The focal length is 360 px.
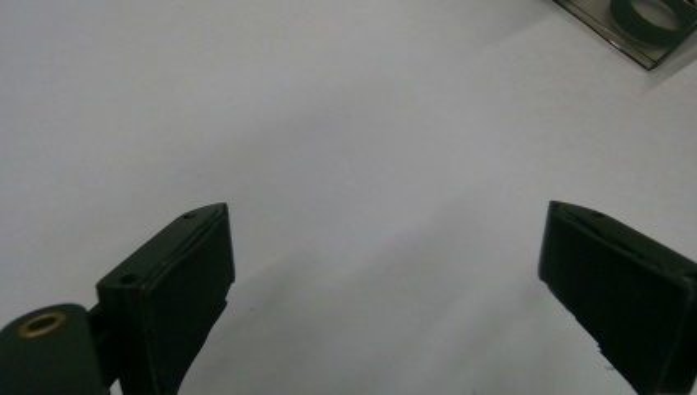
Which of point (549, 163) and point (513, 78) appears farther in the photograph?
point (513, 78)

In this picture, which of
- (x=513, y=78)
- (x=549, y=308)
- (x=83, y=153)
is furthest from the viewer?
(x=513, y=78)

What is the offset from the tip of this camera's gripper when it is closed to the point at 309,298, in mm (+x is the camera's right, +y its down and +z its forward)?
(-23, 26, 6)

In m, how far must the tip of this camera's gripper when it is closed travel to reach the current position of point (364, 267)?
0.021

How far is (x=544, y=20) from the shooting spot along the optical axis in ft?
0.641

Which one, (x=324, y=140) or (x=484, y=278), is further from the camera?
(x=324, y=140)

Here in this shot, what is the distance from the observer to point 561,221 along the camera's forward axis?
79mm

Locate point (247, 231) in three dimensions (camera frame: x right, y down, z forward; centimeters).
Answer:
(-3.7, 1.2, 13.1)

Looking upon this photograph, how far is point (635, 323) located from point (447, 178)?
87mm

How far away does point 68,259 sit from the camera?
0.408ft

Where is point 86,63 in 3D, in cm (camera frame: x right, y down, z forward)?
(-12.7, -6.5, 17.1)

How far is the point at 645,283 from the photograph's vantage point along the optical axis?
0.199 feet

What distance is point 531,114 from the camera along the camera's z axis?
0.162 m

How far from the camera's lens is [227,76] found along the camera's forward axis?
0.554ft

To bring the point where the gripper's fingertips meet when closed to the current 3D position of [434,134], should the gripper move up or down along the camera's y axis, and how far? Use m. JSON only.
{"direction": "up", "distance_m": 0.035}

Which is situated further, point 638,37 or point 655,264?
point 638,37

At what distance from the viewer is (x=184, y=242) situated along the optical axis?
2.87 inches

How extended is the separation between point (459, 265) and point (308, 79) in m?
0.108

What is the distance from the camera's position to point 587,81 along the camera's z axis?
0.173 metres

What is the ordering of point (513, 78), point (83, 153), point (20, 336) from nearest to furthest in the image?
point (20, 336) → point (83, 153) → point (513, 78)

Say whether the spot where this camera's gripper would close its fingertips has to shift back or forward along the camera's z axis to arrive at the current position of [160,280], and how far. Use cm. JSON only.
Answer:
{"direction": "back", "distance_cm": 5.1}

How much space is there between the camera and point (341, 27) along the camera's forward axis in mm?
188

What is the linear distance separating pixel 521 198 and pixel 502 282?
37mm

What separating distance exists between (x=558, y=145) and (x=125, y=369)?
16.7cm

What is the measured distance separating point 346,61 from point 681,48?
0.579ft

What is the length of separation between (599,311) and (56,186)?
18.0 cm

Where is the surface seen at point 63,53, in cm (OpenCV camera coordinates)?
(-14.1, -7.1, 17.4)
